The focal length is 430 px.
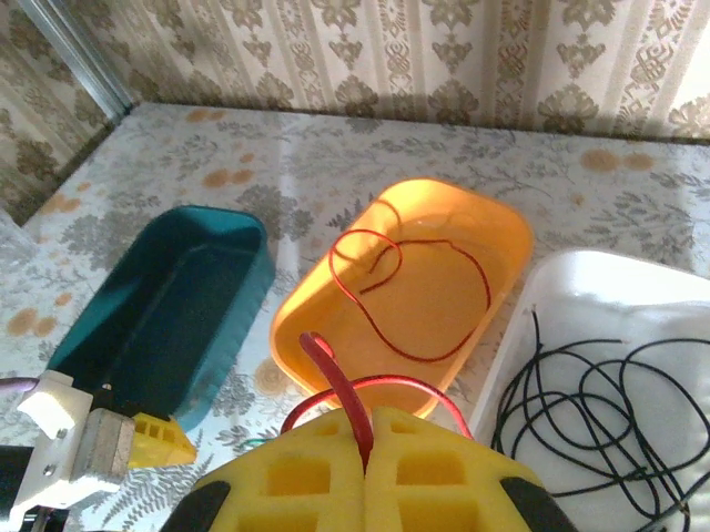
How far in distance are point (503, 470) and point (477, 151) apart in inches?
20.88

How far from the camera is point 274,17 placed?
1.875 feet

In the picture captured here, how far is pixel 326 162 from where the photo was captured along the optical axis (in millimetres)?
593

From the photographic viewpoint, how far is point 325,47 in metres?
0.579

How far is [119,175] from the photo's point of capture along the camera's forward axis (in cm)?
67.6

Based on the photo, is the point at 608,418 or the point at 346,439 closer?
the point at 346,439

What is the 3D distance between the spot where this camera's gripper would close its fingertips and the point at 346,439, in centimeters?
1.8

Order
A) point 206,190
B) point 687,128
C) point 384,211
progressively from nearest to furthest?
1. point 384,211
2. point 687,128
3. point 206,190

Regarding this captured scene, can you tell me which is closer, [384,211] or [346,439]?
[346,439]

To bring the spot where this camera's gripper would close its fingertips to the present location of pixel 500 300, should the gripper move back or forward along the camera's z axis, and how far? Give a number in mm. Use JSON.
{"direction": "forward", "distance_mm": 258}

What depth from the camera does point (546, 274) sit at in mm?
371

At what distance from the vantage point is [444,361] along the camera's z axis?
0.396 m

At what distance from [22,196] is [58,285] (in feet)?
0.877

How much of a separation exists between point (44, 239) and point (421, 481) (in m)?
0.724

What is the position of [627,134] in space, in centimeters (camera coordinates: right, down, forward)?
(32.8, -16.0, 52.2)

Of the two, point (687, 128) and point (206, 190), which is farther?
point (206, 190)

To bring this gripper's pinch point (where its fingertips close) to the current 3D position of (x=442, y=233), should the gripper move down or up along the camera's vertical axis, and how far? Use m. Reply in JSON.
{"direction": "up", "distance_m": 0.071}

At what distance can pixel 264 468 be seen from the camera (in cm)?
6.8

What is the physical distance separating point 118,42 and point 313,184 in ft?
1.498

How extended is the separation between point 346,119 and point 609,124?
0.346 meters

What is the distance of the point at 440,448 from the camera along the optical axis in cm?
7.2

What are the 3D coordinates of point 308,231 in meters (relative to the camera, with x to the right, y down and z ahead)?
(-0.060, -0.042, 0.528)

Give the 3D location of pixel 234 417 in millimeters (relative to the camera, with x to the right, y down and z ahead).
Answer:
(-118, 145, 412)

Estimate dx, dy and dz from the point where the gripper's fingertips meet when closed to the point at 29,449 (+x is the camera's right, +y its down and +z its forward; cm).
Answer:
(-20.9, 8.1, 17.8)

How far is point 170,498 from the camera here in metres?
0.380

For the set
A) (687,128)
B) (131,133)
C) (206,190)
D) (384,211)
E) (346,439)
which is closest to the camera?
(346,439)

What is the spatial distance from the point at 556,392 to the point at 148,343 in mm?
414
